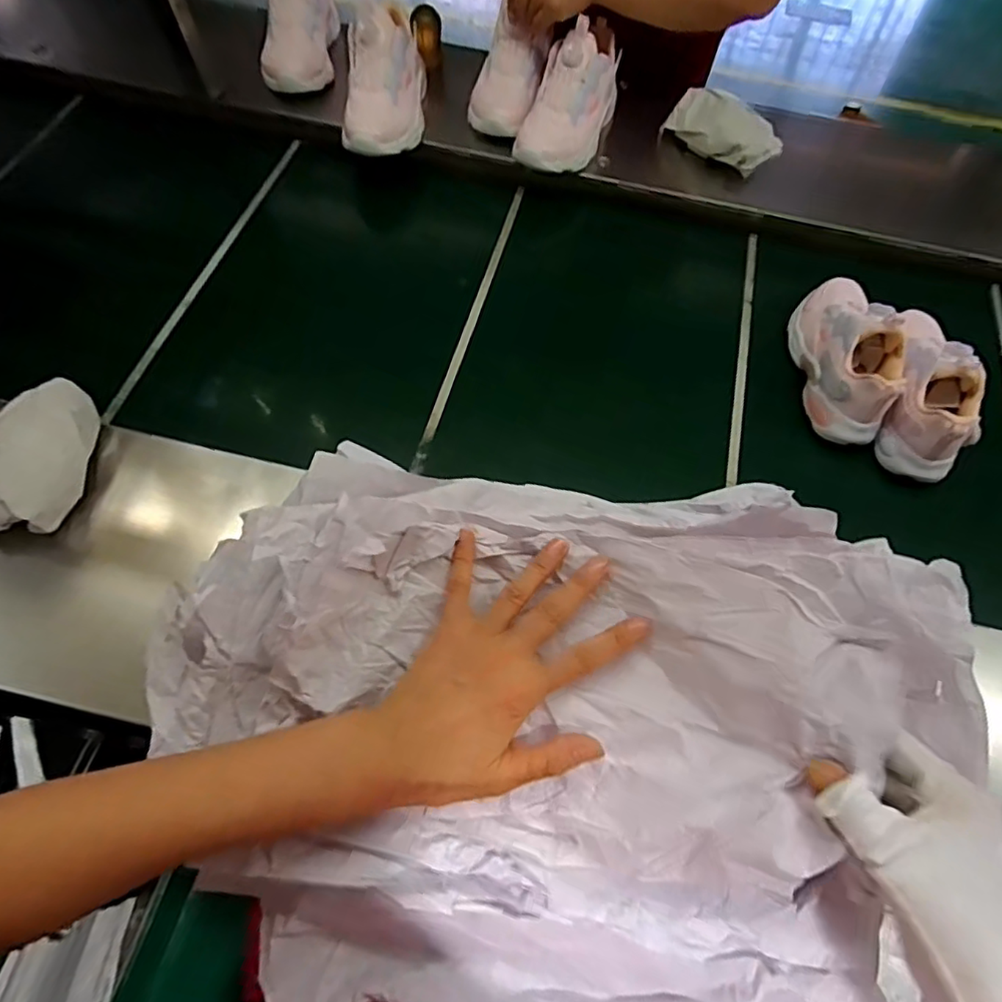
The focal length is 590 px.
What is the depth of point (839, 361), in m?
0.591
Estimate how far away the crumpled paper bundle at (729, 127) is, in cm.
75.8
